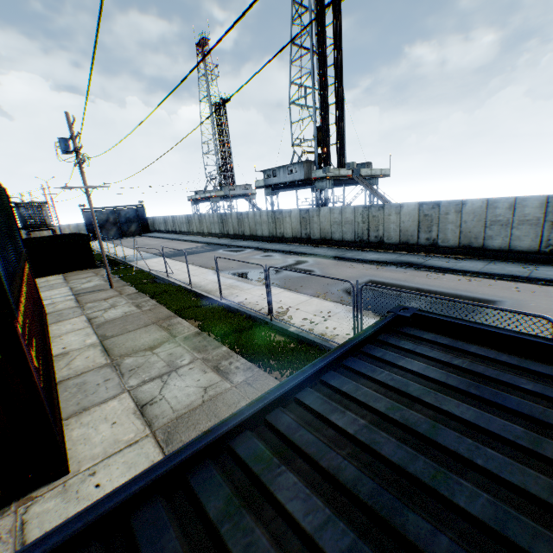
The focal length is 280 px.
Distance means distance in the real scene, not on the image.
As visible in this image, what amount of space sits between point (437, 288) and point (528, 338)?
11.6m

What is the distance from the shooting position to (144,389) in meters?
7.13

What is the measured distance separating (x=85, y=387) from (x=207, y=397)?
3.61 m

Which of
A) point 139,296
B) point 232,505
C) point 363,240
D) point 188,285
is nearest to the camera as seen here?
point 232,505

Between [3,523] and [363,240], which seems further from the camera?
[363,240]

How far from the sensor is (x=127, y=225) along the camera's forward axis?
56.3 m

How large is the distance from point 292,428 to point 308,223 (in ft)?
81.7

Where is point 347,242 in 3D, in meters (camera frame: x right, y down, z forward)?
(5.95, -2.85, 23.08)

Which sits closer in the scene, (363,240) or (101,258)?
(363,240)

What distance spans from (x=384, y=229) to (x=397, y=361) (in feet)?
64.5

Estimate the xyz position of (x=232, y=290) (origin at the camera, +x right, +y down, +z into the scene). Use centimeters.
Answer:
(-230, 75, 1458)

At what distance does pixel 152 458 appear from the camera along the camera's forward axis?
5.11 meters

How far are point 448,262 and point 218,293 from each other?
13312 millimetres

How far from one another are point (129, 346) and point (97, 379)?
186 cm

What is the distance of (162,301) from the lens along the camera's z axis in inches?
547

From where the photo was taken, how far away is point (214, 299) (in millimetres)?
13547

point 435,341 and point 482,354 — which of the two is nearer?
point 482,354

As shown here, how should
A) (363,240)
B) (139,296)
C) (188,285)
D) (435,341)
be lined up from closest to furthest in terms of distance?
(435,341) < (139,296) < (188,285) < (363,240)

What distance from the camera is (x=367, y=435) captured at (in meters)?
1.74

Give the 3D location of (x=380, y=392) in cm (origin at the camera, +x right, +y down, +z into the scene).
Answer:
(80, 89, 212)

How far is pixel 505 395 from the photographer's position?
195 centimetres

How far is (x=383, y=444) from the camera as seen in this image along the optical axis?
1.66 m

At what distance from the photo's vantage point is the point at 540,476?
4.61 ft
